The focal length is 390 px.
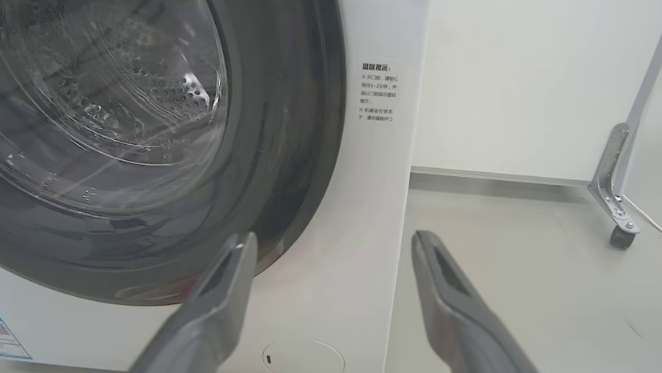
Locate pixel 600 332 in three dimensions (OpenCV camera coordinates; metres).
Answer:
(0.473, 0.254, 0.646)

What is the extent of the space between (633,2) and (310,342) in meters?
0.913

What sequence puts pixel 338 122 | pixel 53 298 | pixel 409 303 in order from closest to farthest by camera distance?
pixel 338 122
pixel 53 298
pixel 409 303

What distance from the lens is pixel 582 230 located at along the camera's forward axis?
3.071 ft

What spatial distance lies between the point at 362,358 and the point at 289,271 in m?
0.172

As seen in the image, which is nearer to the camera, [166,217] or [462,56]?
[166,217]

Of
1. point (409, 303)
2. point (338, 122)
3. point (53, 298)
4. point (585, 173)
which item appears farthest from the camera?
point (585, 173)

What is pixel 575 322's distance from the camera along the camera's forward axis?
0.669 metres

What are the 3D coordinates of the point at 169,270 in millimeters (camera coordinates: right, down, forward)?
(-166, 86, 407)

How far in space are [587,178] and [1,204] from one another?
3.792 feet

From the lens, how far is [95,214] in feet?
1.359

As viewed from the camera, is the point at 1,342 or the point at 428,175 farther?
the point at 428,175

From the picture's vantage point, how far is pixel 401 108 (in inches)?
13.56

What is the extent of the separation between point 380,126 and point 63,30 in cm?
30.5

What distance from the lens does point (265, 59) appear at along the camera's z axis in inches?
12.58

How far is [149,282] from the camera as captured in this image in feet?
1.361

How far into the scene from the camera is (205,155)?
38.0cm

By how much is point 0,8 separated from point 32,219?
0.201 metres

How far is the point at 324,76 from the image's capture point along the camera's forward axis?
31.6 centimetres

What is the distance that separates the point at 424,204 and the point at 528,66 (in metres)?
0.400

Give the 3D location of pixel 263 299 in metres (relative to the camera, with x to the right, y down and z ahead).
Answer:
(-0.079, 0.132, 0.456)

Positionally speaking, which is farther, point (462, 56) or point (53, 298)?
point (462, 56)

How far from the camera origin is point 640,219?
0.963 m
